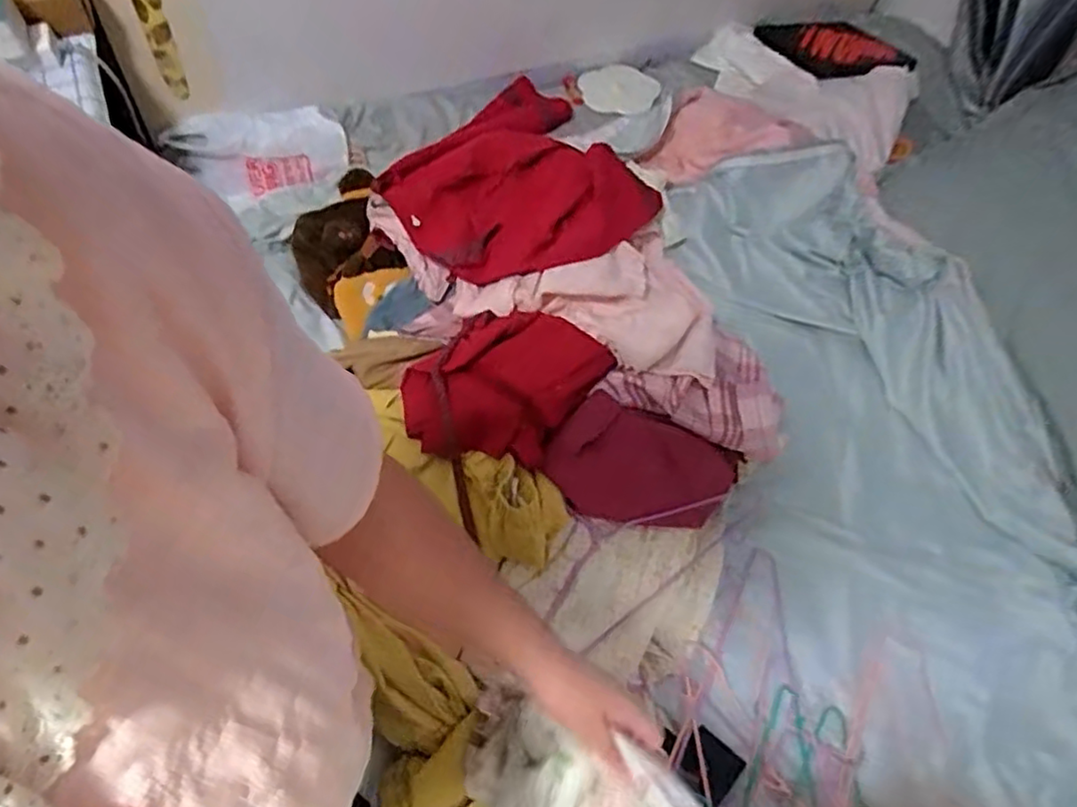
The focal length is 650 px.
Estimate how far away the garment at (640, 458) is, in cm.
84.0
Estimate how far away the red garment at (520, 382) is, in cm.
86.3
